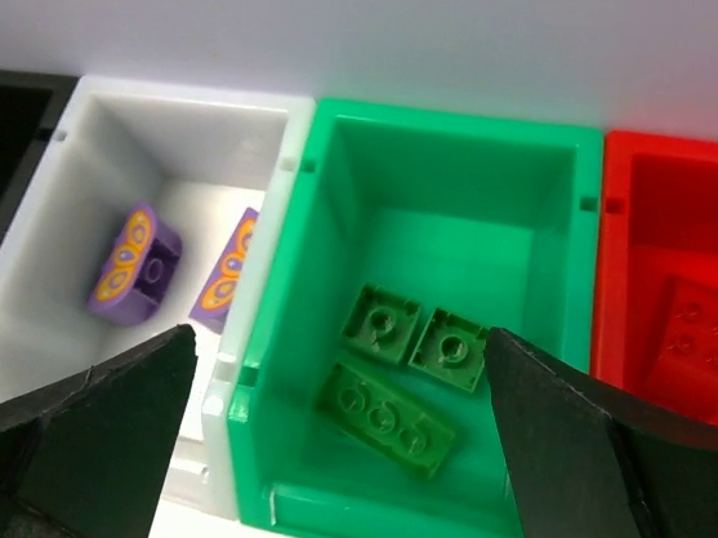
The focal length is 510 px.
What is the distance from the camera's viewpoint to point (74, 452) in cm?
8.7

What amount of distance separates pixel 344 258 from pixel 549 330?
4.24 inches

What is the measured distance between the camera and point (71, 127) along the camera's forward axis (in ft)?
0.775

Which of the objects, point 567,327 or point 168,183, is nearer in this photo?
point 567,327

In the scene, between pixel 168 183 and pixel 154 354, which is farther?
pixel 168 183

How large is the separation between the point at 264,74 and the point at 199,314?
114 millimetres

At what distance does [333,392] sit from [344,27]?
0.159 meters

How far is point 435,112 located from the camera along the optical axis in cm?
21.7

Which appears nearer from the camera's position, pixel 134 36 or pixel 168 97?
pixel 134 36

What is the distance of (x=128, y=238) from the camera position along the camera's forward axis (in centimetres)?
26.0

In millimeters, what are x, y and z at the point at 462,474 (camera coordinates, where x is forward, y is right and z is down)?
(232, 48, 95)

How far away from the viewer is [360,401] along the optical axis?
240 mm

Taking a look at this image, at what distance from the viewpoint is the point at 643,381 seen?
9.06 inches

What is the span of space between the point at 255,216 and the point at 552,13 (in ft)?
0.519

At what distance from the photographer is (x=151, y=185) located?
0.971 ft

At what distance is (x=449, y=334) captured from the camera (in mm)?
235

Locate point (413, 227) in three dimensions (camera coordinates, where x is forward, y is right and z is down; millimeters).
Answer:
(280, 30, -23)

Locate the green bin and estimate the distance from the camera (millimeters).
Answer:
(449, 138), 217 millimeters
